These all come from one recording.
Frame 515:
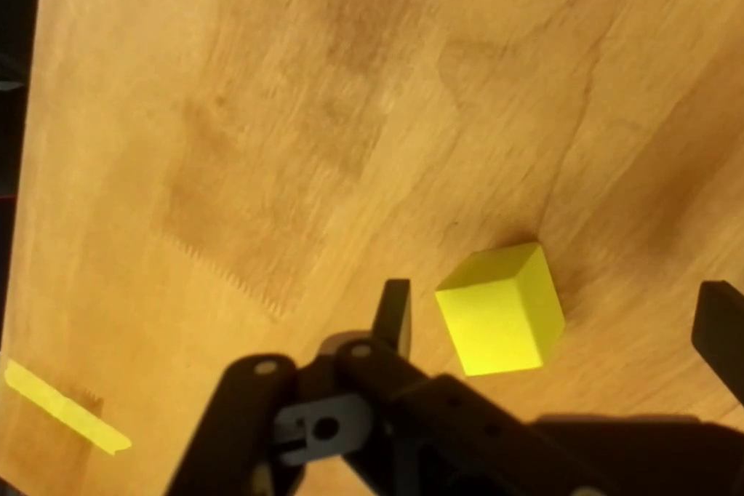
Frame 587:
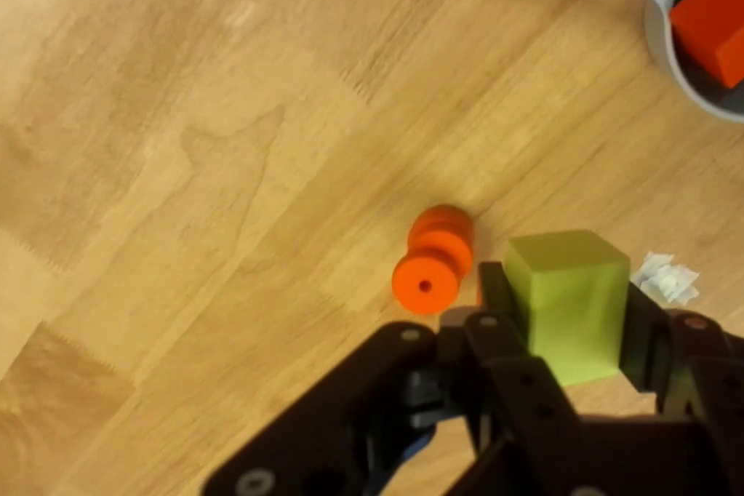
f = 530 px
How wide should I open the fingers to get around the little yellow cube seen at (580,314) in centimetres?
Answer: 2.8cm.
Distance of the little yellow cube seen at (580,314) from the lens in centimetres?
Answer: 14.2cm.
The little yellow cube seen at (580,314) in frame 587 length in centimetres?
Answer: 4.3cm.
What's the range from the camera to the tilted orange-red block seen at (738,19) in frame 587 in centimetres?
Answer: 19.6cm.
